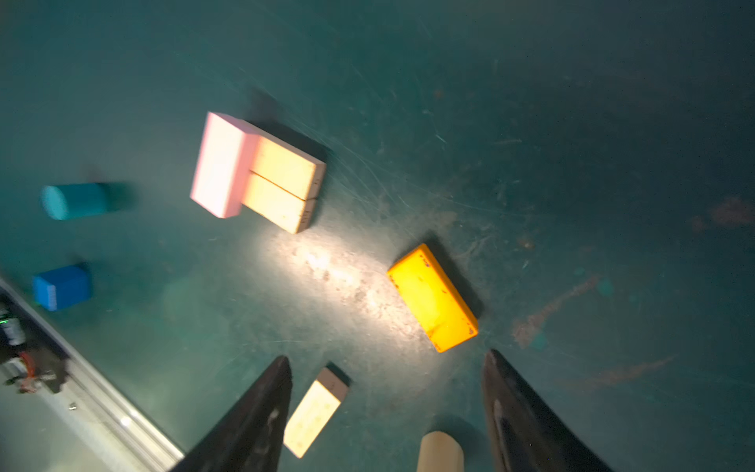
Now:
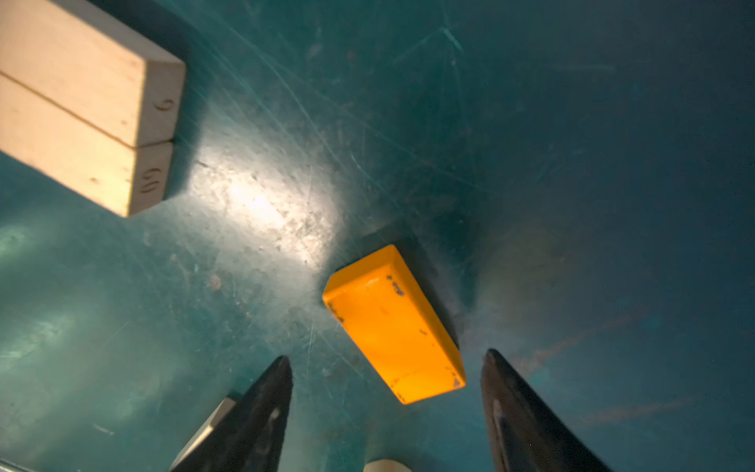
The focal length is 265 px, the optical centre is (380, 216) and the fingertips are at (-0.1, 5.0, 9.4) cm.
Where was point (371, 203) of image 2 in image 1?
[410, 220]
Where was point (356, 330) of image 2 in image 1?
[406, 294]
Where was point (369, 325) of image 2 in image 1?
[412, 289]
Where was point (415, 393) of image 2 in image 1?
[446, 341]
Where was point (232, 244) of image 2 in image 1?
[339, 250]
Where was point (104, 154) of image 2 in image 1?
[291, 204]
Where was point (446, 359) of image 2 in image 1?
[461, 311]
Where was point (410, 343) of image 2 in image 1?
[437, 301]
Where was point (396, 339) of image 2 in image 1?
[429, 297]
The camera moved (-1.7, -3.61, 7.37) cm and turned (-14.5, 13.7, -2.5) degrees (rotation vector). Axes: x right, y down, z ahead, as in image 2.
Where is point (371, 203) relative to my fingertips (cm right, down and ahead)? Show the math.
Match in image 1: (410, 220)
Lens distortion: small
Without the rotation = (410, 220) rotated by (14.5, -13.7, 2.5) degrees = (347, 151)
Disparity in y = 151 - 203 = -52 px
Pixels from centre = 151 - 216 = -65 px
Depth = (focal length * move down - pixels from centre * move ahead) / disparity = (265 * (-3.61) - (-65) * 7.37) / (-52) = (-956.65 - (-479.05)) / (-52) = -477.6 / (-52) = 9.2 cm
Right of the camera = (x - centre x) * depth / focal length = (371 - 380) * 9.2 / 265 = -0.3 cm
Down from the camera = (y - centre y) * depth / focal length = (203 - 216) * 9.2 / 265 = -0.5 cm
From the fingertips = (right, down, depth) - fingertips = (-0.3, -0.5, 9.2) - (-0.1, 5.0, 9.4) = (-0.2, -5.5, -0.2) cm
Would the fingertips close on that exact spot? no
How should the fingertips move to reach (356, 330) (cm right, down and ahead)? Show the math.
Match in image 1: (406, 294)
Lens distortion: small
Without the rotation = (406, 294) rotated by (14.5, -13.7, 2.5) degrees = (340, 224)
Disparity in y = 224 - 330 = -106 px
Pixels from centre = 224 - 216 = 8 px
Depth = (focal length * move down - pixels from centre * move ahead) / disparity = (265 * (-3.61) - 8 * 7.37) / (-106) = (-956.65 - 58.96) / (-106) = -1015.61 / (-106) = 9.6 cm
Right of the camera: about -0.9 cm
Down from the camera: about 3.9 cm
From the fingertips = (right, down, depth) - fingertips = (-0.9, 3.9, 9.6) - (-0.1, 5.0, 9.4) = (-0.8, -1.1, 0.2) cm
Would the fingertips close on that exact spot? maybe
